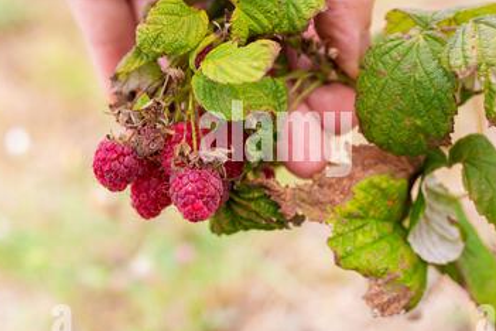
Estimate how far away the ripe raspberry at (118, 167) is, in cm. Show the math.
Edge pixels: (97, 144), (135, 179)
True size ≈ 1.9 cm
Apparent size = sqrt((135 - 97)^2 + (179 - 144)^2) = 52 px
Focal length ≈ 1380 px
Depth = focal length * true size / apparent size = 1380 * 1.9 / 52 = 50.4 cm
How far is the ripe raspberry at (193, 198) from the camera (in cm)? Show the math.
Edge pixels: (169, 191), (224, 191)
True size ≈ 2.0 cm
Apparent size = 224 - 169 = 55 px
Depth = focal length * true size / apparent size = 1380 * 2.0 / 55 = 50.2 cm
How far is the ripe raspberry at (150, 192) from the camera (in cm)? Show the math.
Edge pixels: (151, 165), (151, 218)
True size ≈ 2.1 cm
Apparent size = 218 - 165 = 53 px
Depth = focal length * true size / apparent size = 1380 * 2.1 / 53 = 54.7 cm
